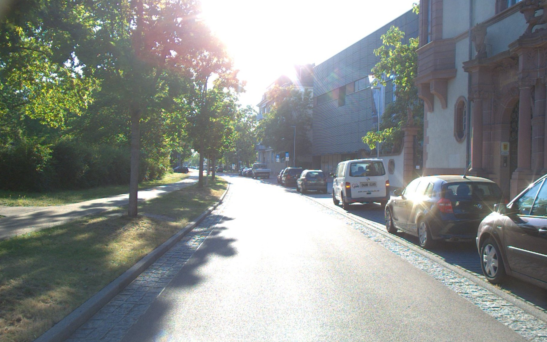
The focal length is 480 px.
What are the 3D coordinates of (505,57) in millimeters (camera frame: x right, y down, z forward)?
(7806, -3633, 16122)

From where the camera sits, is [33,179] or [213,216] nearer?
[213,216]

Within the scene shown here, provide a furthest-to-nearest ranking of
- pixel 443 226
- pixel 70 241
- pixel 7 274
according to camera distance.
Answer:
pixel 443 226 > pixel 70 241 > pixel 7 274

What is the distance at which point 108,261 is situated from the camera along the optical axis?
23.7 feet

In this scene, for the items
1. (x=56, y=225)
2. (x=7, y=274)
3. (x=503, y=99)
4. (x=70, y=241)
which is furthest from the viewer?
(x=503, y=99)

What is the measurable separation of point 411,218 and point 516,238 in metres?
4.57

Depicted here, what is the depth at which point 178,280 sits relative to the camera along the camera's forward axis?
260 inches

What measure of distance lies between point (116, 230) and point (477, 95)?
13469mm

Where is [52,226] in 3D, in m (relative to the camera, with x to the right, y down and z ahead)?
(-4.69, 1.13, 10.29)

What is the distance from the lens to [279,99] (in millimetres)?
71379

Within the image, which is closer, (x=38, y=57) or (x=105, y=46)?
(x=105, y=46)

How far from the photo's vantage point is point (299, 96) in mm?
69478

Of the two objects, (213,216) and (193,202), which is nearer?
(213,216)

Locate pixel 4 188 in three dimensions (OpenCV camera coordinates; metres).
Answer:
(-9.95, 0.62, 18.00)

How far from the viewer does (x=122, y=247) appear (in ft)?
27.8

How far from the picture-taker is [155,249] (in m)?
8.41

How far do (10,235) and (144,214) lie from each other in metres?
4.71

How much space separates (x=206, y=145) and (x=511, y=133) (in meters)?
17.8

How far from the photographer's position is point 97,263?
713cm

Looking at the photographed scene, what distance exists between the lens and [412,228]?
10.6m

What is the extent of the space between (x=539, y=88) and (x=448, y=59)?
6305 mm

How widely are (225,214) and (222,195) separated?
9.69 metres

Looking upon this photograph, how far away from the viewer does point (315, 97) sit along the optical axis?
68356 mm
